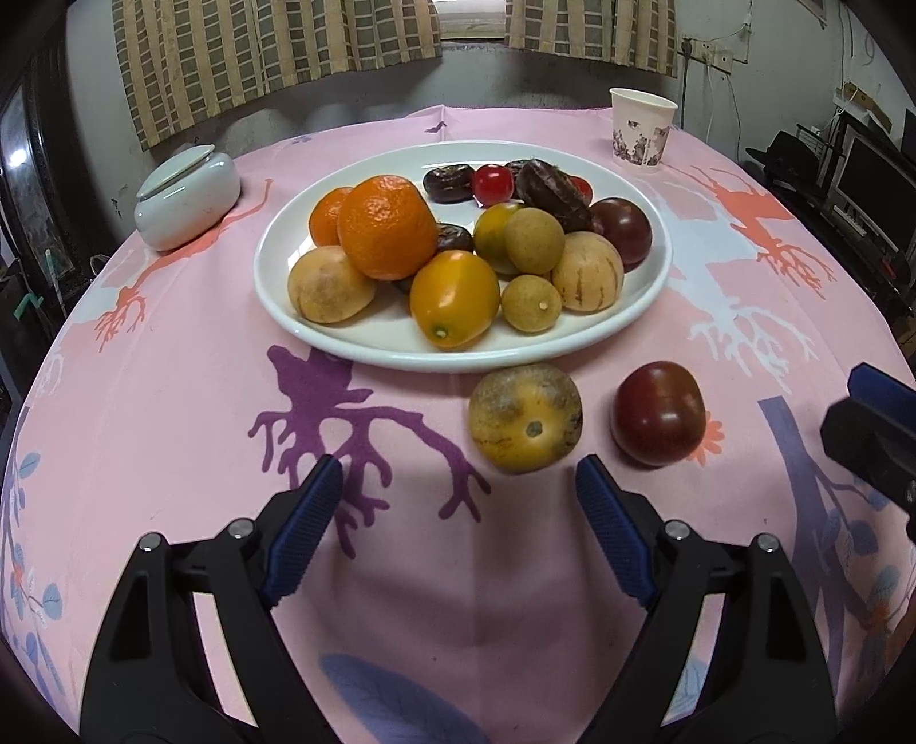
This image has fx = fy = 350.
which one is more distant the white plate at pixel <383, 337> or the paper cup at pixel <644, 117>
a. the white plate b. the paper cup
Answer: b
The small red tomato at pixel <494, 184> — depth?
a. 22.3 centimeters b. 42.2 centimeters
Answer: a
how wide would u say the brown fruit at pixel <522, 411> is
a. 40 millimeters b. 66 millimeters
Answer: a
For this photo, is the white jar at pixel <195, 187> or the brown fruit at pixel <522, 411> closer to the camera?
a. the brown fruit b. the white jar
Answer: a
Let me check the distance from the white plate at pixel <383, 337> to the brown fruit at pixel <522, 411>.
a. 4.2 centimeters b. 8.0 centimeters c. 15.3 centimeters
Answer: b
